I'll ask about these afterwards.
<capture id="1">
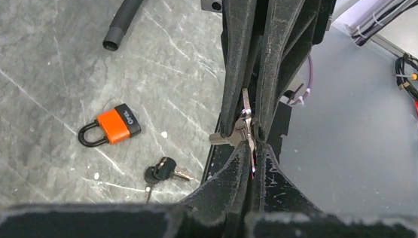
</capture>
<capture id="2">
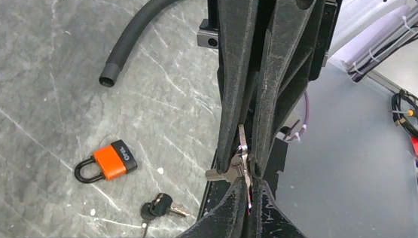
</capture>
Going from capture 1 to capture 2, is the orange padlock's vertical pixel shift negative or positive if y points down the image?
positive
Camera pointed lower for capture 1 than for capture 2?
yes
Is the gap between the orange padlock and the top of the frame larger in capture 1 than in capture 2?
no
